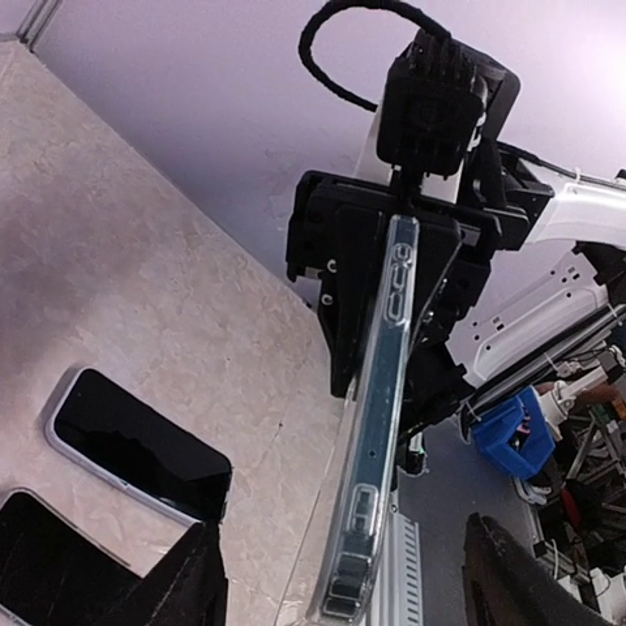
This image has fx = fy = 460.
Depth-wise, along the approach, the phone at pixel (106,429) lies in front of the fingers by 16.7 cm.
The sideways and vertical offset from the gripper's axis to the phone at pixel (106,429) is 16.6 cm left and 11.6 cm down.
